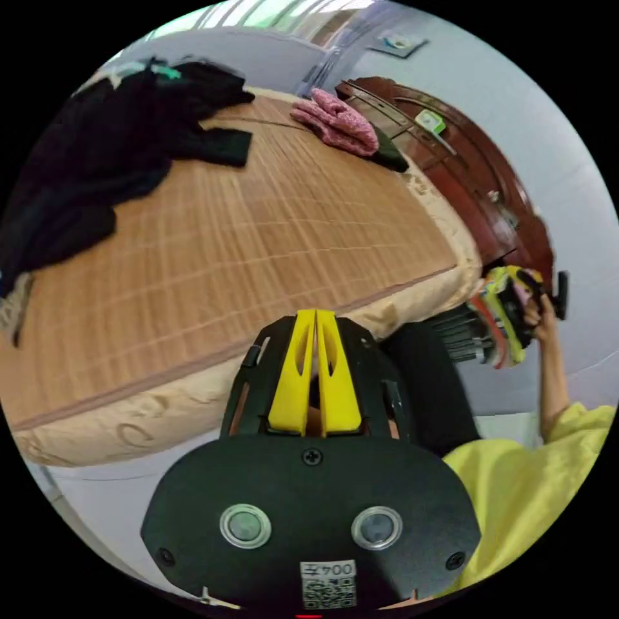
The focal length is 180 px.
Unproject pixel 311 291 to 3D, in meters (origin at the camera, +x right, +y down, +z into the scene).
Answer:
(0.000, -0.044, 0.324)

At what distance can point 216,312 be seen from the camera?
24.3cm

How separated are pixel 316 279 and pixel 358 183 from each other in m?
0.550

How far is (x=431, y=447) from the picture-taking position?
0.843 ft

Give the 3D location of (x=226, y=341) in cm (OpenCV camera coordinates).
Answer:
(-11.8, 3.6, 23.7)

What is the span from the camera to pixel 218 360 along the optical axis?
0.733 feet

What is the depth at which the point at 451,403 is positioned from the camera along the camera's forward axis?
11.64 inches

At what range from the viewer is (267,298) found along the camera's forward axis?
285 mm

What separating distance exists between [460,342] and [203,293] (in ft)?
4.638

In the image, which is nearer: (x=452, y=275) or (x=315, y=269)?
(x=315, y=269)

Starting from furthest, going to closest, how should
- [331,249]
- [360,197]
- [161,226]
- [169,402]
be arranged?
[360,197], [331,249], [161,226], [169,402]

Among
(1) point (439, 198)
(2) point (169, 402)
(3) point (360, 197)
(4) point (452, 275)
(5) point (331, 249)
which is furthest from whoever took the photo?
(1) point (439, 198)

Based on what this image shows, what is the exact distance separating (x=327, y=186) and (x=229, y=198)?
1.059ft

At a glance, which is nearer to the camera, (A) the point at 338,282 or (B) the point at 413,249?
(A) the point at 338,282

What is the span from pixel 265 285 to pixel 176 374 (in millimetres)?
189

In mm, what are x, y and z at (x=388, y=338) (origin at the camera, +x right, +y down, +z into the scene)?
(201, 60, 445)

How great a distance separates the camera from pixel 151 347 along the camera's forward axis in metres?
0.189

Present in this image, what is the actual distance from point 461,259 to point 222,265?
116.0 cm

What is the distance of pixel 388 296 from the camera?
1.355 feet

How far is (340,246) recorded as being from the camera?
40.3 centimetres

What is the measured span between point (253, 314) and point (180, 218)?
246mm

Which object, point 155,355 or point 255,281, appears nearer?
point 155,355

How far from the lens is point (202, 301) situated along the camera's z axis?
240 millimetres
